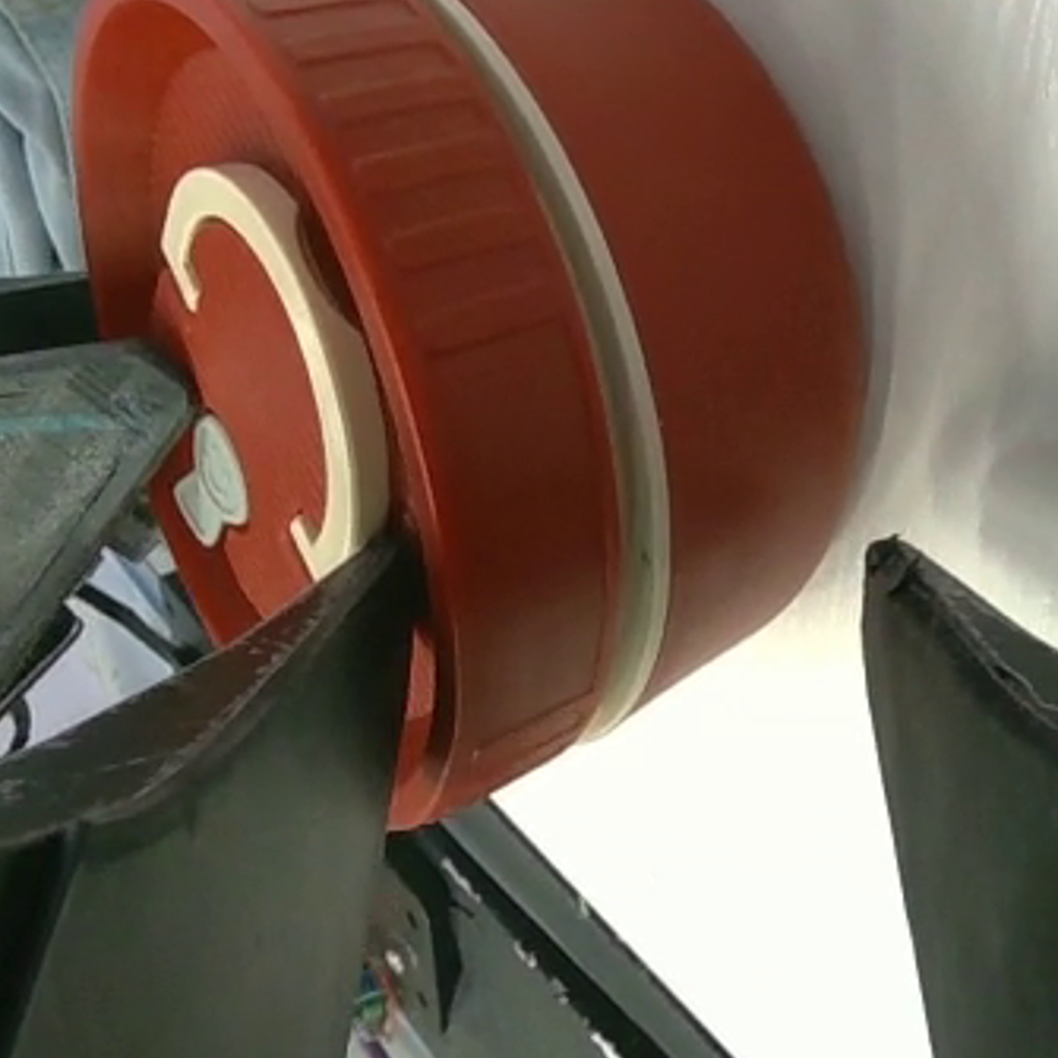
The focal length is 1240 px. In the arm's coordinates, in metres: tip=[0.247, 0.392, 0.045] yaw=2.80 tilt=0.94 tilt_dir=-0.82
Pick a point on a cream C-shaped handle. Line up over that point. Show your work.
Cream C-shaped handle: at (241, 200)
Where the gripper would land: (635, 557)
Offset right in the picture ~ -0.038 m
Offset up in the picture ~ 0.041 m
Picture right, in the arm's axes = (cos(yaw), sin(yaw)) = (cos(2.80), sin(2.80)) = (-0.942, 0.335)
Picture up, in the arm's axes = (-sin(yaw), cos(yaw)) = (-0.335, -0.942)
Move = offset right * picture right + offset up * picture up = -0.038 * (-0.942, 0.335) + 0.041 * (-0.335, -0.942) = (0.022, -0.051) m
New position = tip + move = (0.247, 0.392) + (0.022, -0.051) = (0.269, 0.341) m
Distance to move = sqrt(0.022**2 + (-0.051)**2) = 0.056 m
Already lined up (within 0.02 m)? 0.056 >= 0.02, so no
